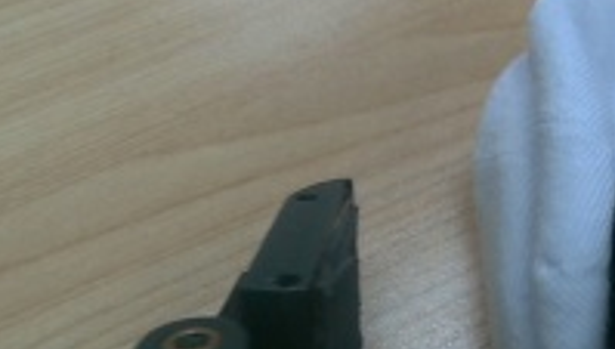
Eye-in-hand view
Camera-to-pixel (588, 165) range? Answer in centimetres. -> About 8.5 cm.
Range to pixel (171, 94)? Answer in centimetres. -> About 14.2 cm.
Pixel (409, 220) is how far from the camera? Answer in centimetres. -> About 12.0 cm.
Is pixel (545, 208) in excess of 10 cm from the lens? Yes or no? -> No.
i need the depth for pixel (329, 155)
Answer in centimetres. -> About 13.0 cm.
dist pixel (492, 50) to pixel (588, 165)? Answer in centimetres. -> About 5.8 cm.
